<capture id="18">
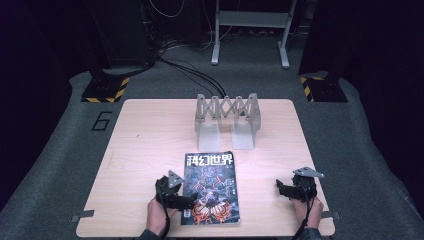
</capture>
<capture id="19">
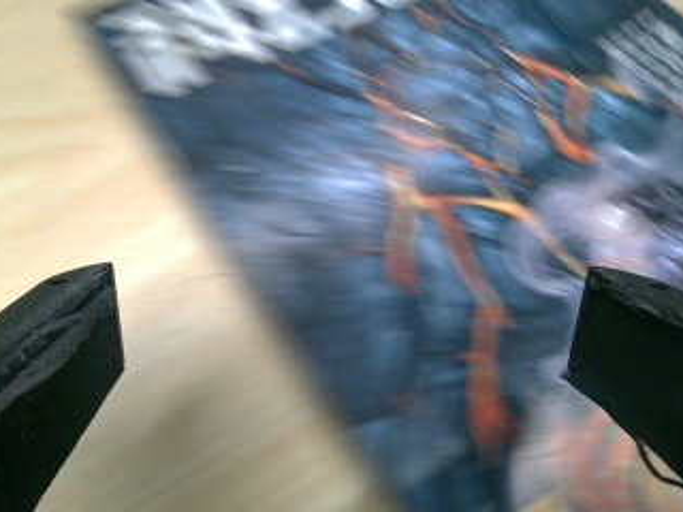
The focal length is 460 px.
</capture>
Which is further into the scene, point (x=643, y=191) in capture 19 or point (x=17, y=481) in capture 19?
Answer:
point (x=643, y=191) in capture 19
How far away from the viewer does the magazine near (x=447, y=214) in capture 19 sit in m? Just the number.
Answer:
0.130
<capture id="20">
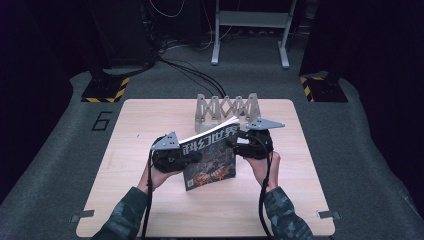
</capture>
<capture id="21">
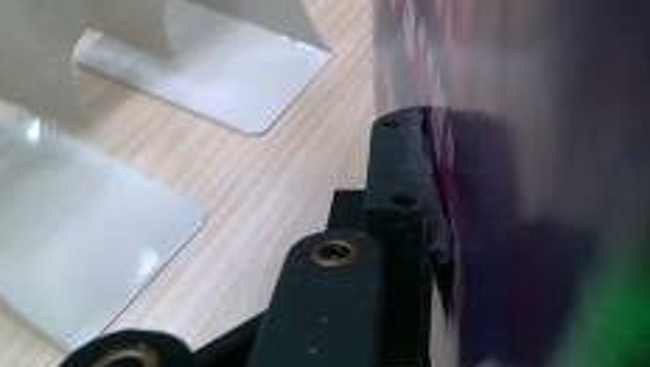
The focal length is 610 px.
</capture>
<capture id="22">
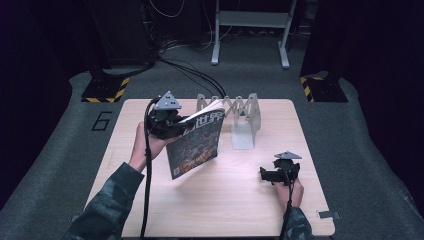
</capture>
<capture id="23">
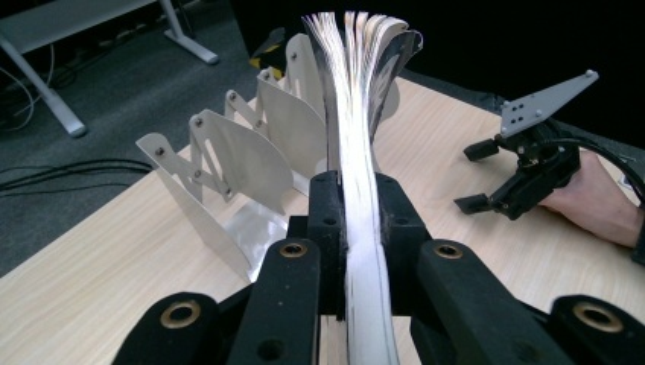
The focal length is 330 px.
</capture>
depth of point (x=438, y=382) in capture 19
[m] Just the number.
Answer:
0.109
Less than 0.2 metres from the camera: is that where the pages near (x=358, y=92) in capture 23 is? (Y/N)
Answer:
Y
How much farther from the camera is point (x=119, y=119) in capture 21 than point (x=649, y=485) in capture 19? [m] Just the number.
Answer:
0.248
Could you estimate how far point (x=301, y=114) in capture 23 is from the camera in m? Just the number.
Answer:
0.349
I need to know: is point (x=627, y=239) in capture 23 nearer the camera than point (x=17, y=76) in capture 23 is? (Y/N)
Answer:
Y
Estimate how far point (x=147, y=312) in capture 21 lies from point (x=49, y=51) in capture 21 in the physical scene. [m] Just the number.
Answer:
0.123
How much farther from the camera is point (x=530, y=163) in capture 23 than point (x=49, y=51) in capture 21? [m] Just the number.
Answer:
0.068
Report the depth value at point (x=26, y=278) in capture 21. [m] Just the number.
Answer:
0.289
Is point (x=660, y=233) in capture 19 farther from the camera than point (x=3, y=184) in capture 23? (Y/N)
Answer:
N
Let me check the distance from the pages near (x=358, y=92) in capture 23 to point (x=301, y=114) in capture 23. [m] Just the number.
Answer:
0.230
